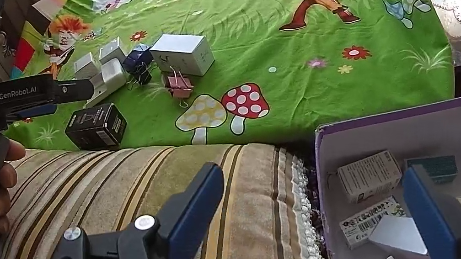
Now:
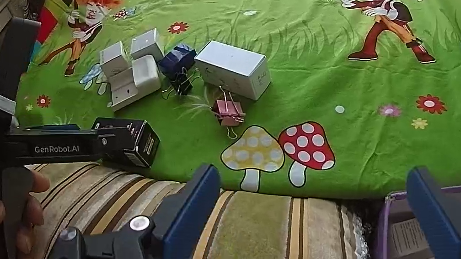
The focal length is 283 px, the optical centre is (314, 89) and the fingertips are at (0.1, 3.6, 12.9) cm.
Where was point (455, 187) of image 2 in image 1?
[383, 114]
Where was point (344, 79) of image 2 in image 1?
[276, 46]
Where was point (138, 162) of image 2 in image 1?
[109, 141]
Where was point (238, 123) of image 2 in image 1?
[188, 94]
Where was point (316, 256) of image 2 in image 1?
[245, 174]
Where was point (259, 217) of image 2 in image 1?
[199, 153]
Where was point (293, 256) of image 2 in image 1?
[224, 176]
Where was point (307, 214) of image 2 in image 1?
[243, 150]
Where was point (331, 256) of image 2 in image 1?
[260, 176]
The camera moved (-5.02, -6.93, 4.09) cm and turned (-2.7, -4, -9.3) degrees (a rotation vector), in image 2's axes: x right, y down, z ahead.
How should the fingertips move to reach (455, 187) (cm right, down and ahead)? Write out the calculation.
Match in image 1: (383, 114)
Lens distortion: too large to triangulate
Estimated depth ≈ 23.4 cm
Right of the camera ≈ 13.5 cm
Down from the camera ≈ 9.4 cm
Offset = (right, down, depth) - fingertips = (13.5, 9.4, 23.4) - (0.1, 3.6, 12.9) = (13.4, 5.8, 10.5) cm
Would closing now pinch that exact spot? no
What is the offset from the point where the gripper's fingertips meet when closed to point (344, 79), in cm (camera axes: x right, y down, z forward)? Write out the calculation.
Match in image 1: (276, 46)
Lens distortion: small
Without the rotation = (276, 46) rotated by (2.7, 4, 9.3) degrees = (304, 29)
Disparity in y = 29 - 79 = -50 px
Pixels from centre = 29 - 89 = -60 px
Depth = (focal length × move down - pixels from centre × move ahead) / disparity = (283 × (-6.93) - (-60) × 4.09) / (-50) = (-1961.19 - (-245.4)) / (-50) = -1715.79 / (-50) = 34.3 cm
Right of the camera = (x - centre x) × depth / focal length = (344 - 314) × 34.3 / 283 = 3.6 cm
Down from the camera = (y - centre y) × depth / focal length = (79 - 89) × 34.3 / 283 = -1.2 cm
Offset = (right, down, depth) - fingertips = (3.6, -1.2, 34.3) - (0.1, 3.6, 12.9) = (3.5, -4.8, 21.4) cm
Would closing now pinch that exact spot? no
